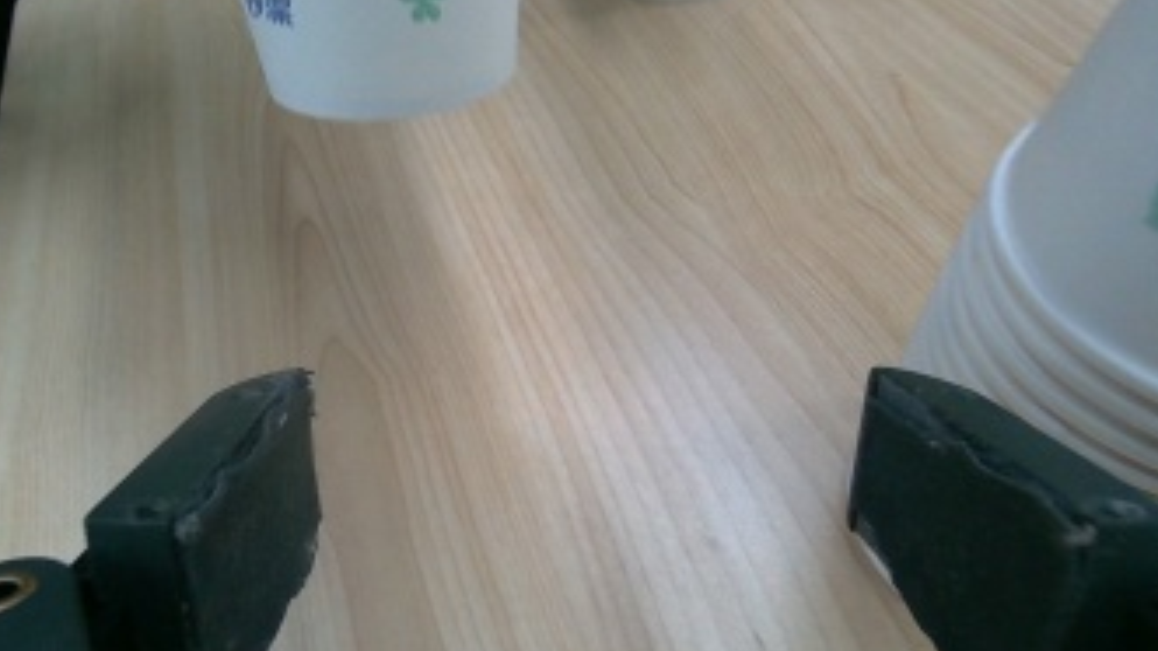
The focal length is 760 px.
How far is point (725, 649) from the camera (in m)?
0.175
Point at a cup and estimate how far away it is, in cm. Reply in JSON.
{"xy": [383, 29], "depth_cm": 13.5}
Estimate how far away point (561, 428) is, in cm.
21.4
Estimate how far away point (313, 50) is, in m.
0.140
